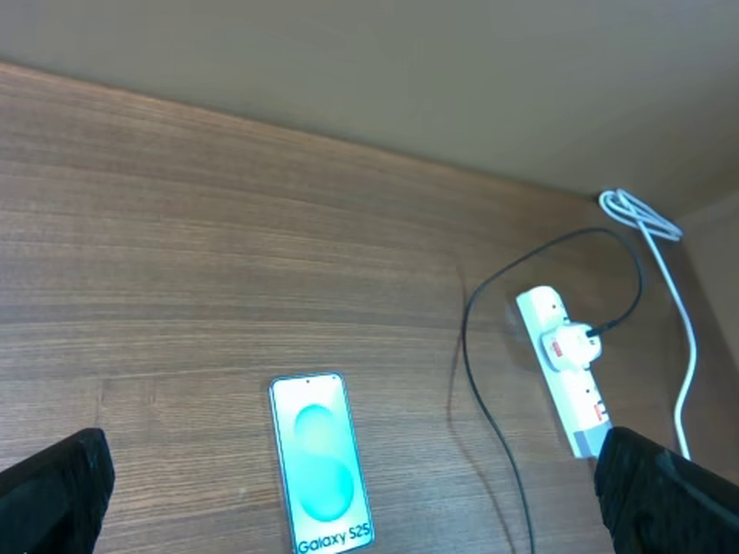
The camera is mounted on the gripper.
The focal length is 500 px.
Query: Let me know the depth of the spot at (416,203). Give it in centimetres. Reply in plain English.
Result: In camera coordinates, the spot at (416,203) has a depth of 62.0 cm.
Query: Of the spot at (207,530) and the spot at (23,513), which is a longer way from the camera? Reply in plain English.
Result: Of the two, the spot at (207,530) and the spot at (23,513), the farther is the spot at (207,530).
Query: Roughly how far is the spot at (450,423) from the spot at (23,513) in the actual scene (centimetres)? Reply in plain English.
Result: Measured point to point, the spot at (450,423) and the spot at (23,513) are 47.5 cm apart.
